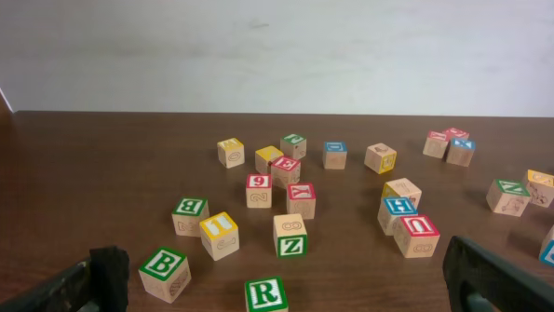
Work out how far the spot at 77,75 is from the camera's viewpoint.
about 59.7 centimetres
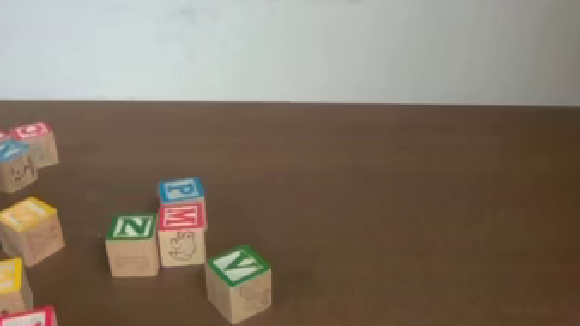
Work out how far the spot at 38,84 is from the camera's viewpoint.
about 61.7 centimetres
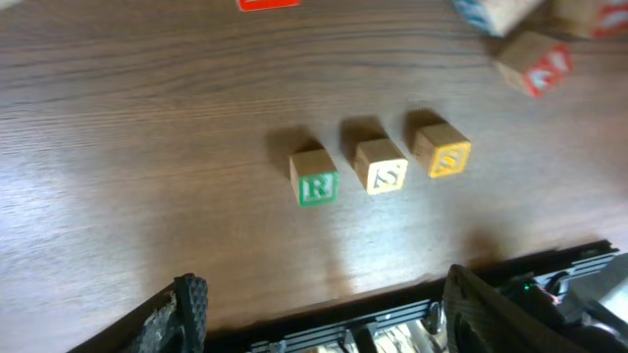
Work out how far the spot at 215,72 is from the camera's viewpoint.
about 19.9 centimetres
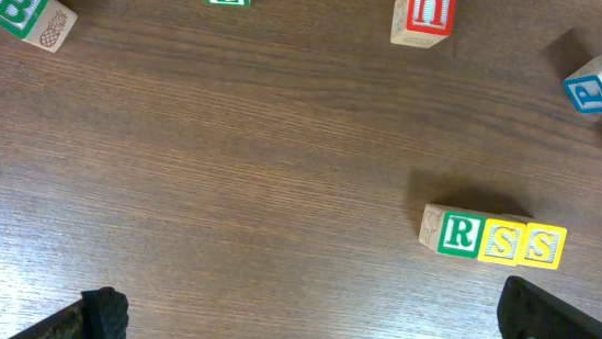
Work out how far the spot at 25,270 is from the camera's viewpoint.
about 24.9 centimetres
